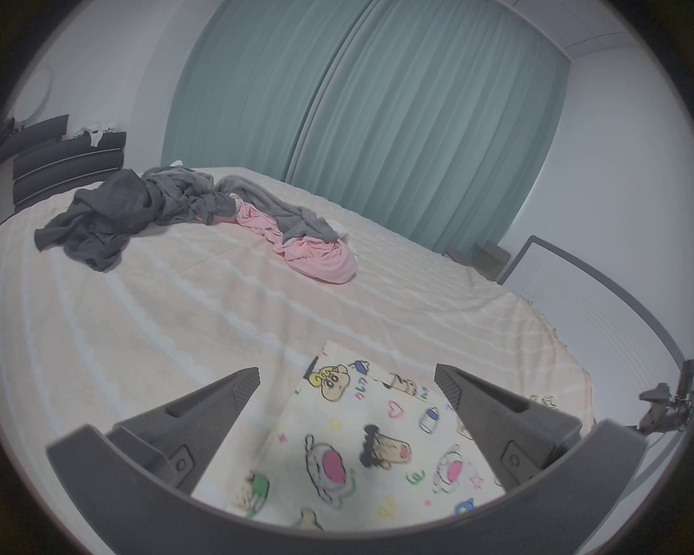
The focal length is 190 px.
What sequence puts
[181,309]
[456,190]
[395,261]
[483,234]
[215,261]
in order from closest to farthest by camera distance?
[181,309], [215,261], [395,261], [456,190], [483,234]

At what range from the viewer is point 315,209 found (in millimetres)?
785

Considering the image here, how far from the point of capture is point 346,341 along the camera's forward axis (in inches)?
9.91

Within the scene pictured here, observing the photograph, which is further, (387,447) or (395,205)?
(395,205)

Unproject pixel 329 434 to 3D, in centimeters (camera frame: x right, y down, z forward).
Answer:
(-1.5, 14.5, 14.2)

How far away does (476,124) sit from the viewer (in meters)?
0.901

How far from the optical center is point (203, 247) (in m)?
0.288

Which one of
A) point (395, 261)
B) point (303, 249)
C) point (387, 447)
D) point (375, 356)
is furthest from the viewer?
point (395, 261)

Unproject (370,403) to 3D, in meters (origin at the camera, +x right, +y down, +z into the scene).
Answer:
(0.027, 0.139, 0.183)

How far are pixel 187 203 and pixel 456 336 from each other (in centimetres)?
65.8

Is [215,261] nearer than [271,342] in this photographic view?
No

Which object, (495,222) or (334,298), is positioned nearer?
(334,298)

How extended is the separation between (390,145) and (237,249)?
1.228 metres

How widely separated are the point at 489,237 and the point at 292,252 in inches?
63.66

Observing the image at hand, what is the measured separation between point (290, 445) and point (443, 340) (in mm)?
332

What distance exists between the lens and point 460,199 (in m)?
1.169

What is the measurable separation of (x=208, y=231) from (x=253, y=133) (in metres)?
1.315

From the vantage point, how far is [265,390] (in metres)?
0.155

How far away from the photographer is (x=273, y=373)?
0.572ft

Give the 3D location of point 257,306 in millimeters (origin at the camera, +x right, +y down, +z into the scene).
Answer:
(-120, 40, 239)

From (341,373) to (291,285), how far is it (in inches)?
6.58

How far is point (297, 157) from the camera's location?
1178 millimetres

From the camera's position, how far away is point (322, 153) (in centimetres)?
115.3
